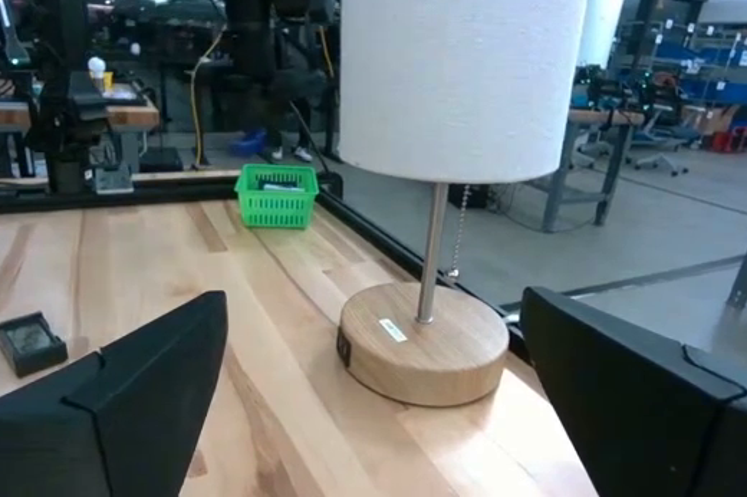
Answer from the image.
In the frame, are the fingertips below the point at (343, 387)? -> No.
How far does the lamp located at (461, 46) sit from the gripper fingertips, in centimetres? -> About 19.4 centimetres from the lamp located at (461, 46).
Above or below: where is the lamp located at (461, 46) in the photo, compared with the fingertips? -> In the photo, the lamp located at (461, 46) is above the fingertips.
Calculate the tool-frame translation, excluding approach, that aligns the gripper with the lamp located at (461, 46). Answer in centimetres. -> Shift 5.5 centimetres to the right and 6.4 centimetres up.
